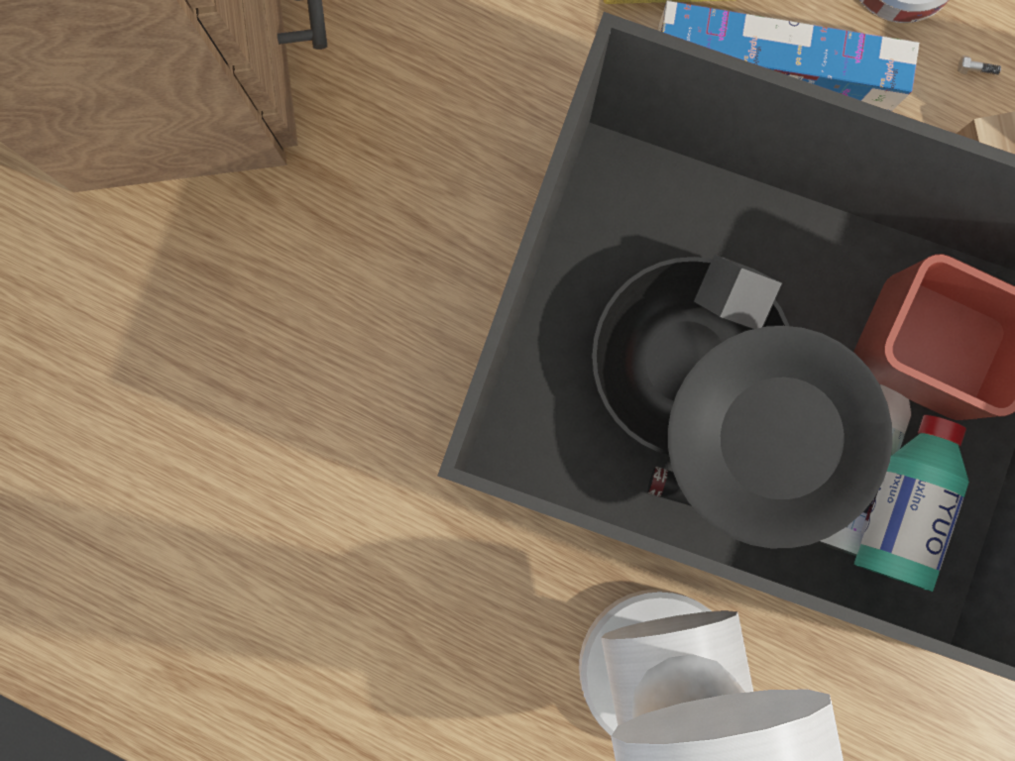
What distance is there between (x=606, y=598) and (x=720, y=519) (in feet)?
0.45

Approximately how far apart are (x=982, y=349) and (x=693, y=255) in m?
0.22

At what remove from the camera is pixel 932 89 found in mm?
1058

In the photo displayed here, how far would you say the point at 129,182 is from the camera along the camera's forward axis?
104.2cm

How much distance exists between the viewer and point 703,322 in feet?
3.40

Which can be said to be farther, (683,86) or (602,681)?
(602,681)

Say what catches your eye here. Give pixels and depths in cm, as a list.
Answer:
- bottle (917,506): 93.9 cm
- bolt (976,66): 104.9 cm

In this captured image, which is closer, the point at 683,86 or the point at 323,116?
the point at 683,86

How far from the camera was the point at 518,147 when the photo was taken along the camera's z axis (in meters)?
1.05

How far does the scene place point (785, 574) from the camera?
1025mm

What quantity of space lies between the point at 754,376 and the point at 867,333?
0.310 feet

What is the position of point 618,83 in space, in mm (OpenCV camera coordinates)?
(75, -203, 937)

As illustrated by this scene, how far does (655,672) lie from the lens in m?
0.80

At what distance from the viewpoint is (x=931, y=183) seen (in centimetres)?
91.4

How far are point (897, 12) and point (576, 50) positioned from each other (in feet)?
0.80

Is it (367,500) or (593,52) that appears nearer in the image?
(593,52)

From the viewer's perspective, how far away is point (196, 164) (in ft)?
3.33

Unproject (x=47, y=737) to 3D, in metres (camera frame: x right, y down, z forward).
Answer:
(-0.557, 0.433, 1.661)
